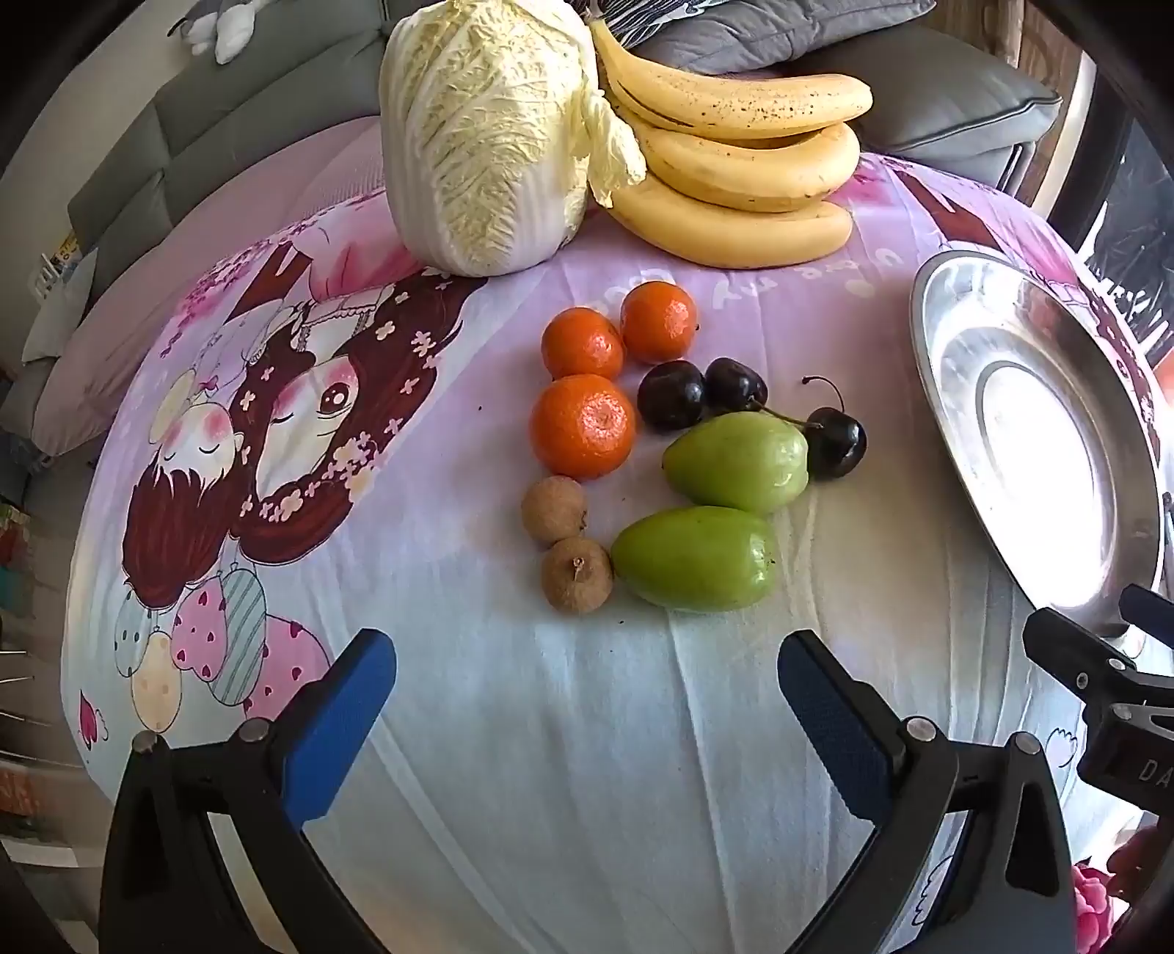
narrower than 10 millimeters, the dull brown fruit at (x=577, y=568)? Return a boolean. False
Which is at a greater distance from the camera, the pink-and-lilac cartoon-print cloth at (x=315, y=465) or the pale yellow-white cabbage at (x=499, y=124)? The pink-and-lilac cartoon-print cloth
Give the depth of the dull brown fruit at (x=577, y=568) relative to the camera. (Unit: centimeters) Around 14.7 centimeters
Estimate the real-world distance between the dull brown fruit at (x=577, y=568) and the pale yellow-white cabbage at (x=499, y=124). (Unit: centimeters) Around 17.8 centimeters
